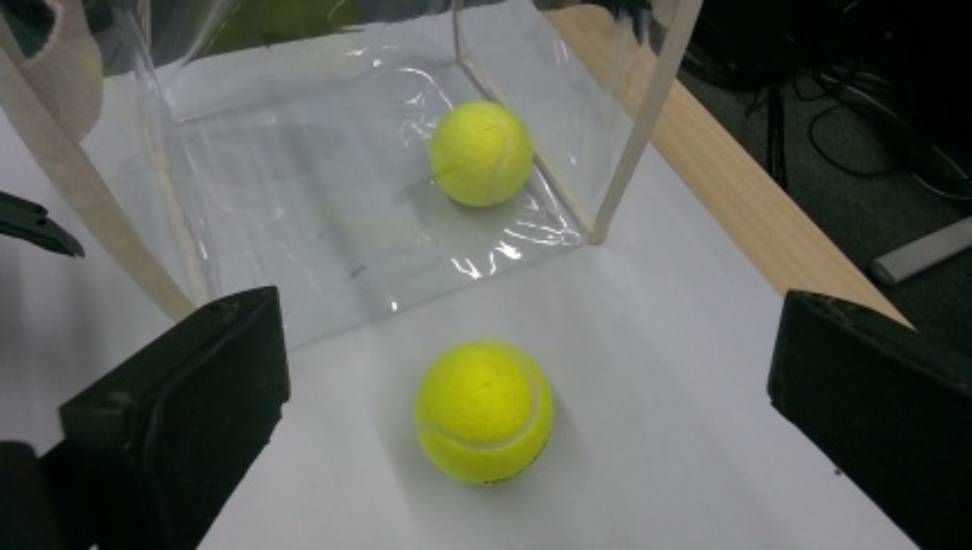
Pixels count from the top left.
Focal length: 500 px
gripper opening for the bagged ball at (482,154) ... 6.3 cm
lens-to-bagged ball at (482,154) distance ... 29.4 cm
